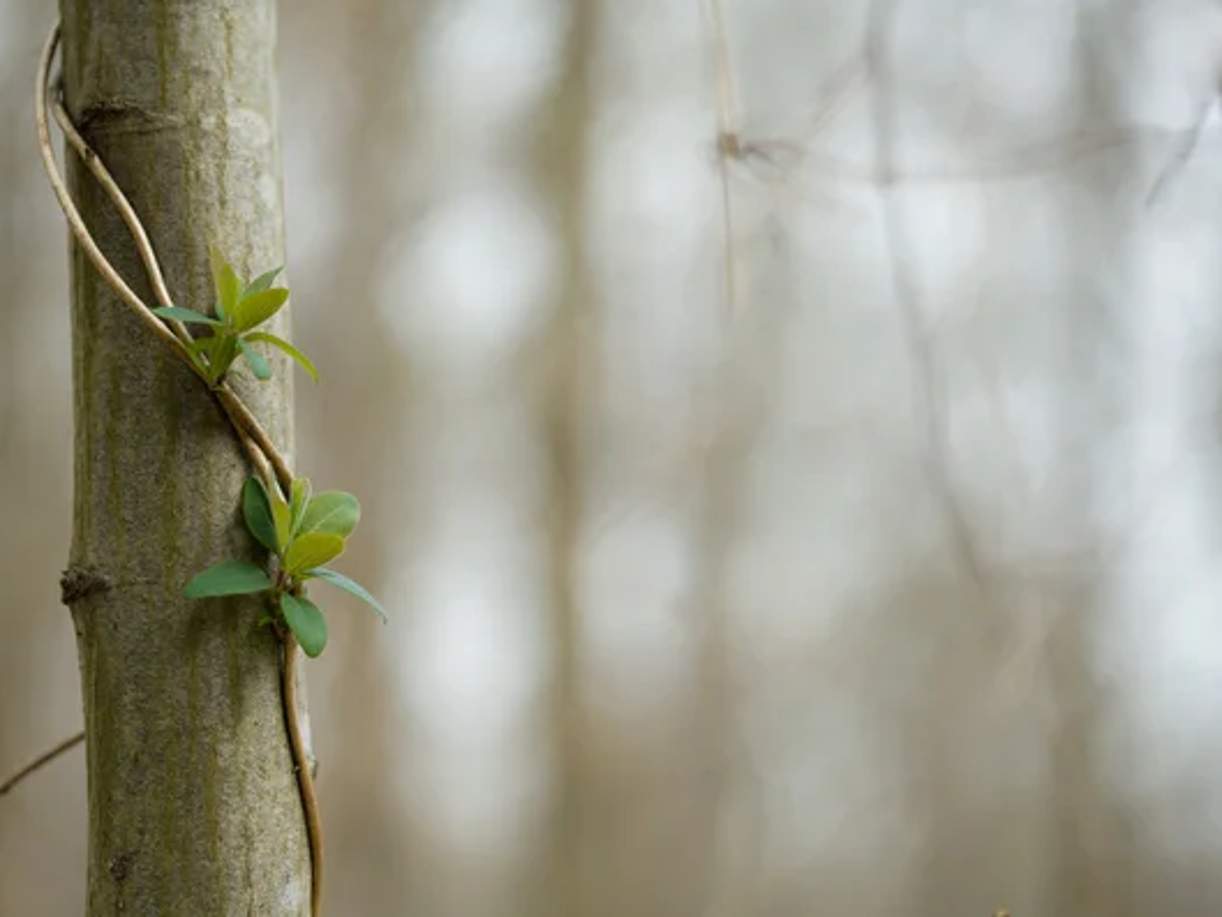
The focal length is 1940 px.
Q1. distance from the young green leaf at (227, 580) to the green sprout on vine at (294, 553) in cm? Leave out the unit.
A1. 2

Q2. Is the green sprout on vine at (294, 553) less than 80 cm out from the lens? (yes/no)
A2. yes

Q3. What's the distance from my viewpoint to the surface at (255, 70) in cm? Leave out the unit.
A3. 53

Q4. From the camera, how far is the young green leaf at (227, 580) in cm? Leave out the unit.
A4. 49

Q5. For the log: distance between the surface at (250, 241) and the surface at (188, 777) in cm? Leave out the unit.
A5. 14

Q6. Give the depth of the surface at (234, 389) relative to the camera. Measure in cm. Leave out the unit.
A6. 52

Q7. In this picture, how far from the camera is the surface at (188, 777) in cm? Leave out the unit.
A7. 50

